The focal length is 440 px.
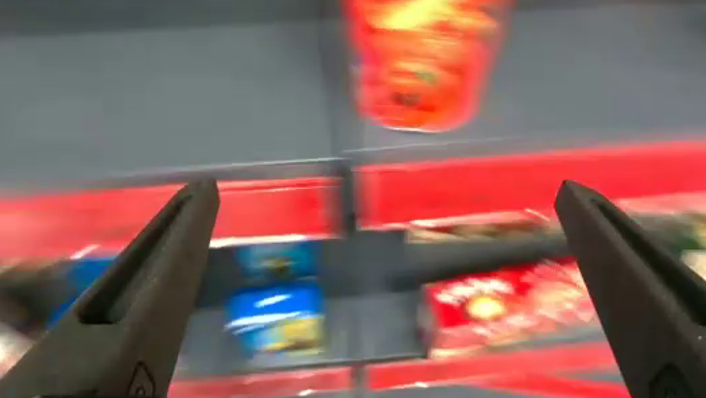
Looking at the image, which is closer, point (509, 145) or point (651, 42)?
point (509, 145)

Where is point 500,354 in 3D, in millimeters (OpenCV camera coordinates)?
(171, 180, 504)

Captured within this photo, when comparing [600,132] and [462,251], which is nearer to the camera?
[600,132]

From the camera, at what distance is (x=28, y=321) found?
466mm

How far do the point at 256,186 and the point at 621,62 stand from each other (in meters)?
0.234

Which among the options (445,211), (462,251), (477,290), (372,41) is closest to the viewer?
(372,41)

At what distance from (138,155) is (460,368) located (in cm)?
41.7

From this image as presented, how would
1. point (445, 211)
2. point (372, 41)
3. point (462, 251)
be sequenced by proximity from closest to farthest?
1. point (372, 41)
2. point (445, 211)
3. point (462, 251)

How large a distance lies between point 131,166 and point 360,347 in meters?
0.351

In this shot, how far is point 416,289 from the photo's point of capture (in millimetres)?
547

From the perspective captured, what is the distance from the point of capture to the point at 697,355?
0.069 m

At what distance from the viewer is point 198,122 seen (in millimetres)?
259

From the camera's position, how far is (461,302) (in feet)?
1.480

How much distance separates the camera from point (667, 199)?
0.247 m

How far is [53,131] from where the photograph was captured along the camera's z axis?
26.1cm

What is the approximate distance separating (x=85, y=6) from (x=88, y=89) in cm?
10.0

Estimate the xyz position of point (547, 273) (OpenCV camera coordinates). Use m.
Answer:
(0.208, 0.079, 0.465)

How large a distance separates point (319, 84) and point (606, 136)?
16.6cm

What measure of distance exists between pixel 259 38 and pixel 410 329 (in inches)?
14.41

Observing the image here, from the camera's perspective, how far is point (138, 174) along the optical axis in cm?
24.2

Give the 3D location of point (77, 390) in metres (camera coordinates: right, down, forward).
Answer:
(-0.040, 0.028, 0.064)

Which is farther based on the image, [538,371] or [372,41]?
[538,371]

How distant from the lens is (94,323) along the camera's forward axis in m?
0.079
